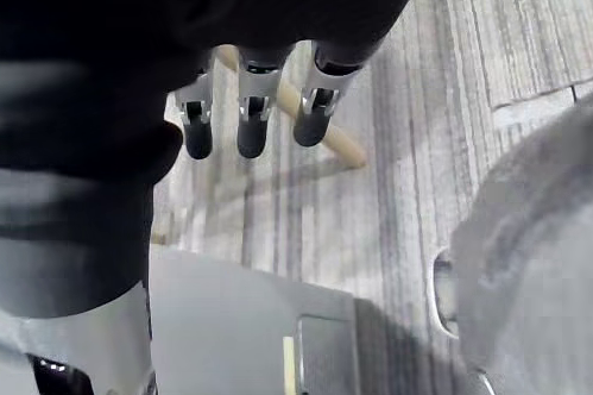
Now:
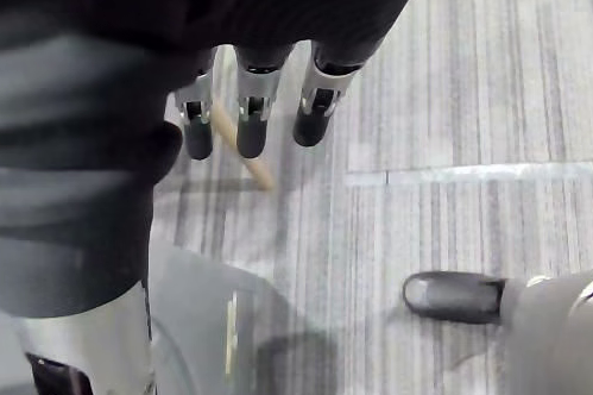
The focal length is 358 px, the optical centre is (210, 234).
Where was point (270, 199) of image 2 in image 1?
[364, 179]
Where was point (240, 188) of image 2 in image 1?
[318, 174]
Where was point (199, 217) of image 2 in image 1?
[268, 223]
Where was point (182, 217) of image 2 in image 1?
[248, 227]
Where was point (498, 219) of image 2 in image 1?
out of view
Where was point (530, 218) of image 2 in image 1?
out of view
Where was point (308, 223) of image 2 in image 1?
[431, 202]
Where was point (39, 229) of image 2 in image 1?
on the gripper
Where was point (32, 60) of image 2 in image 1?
moved
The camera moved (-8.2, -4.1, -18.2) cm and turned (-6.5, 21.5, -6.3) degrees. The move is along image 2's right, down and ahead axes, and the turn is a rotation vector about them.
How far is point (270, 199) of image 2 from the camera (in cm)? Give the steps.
Match in image 1: (364, 179)
Lens distortion: small
Without the rotation = (364, 179) rotated by (6.5, -21.5, 6.3) degrees = (230, 152)
Disparity in y = 152 - 199 = -47 px
Pixels from centre = 152 - 234 = -82 px
Depth = (focal length * move down - pixels from centre * move ahead) / disparity = (358 * (-4.1) - (-82) * (-18.2)) / (-47) = (-1467.8 - 1492.4) / (-47) = -2960.2 / (-47) = 63.0 cm
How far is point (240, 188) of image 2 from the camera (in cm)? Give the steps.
Match in image 1: (318, 174)
Lens distortion: small
Without the rotation = (318, 174) rotated by (6.5, -21.5, 6.3) degrees = (190, 139)
Disparity in x = 190 - 240 = -50 px
Pixels from centre = 190 - 210 = -20 px
Depth = (focal length * move right - pixels from centre * move ahead) / disparity = (358 * (-8.2) - (-20) * (-18.2)) / (-50) = (-2935.6 - 364) / (-50) = -3299.6 / (-50) = 66.0 cm
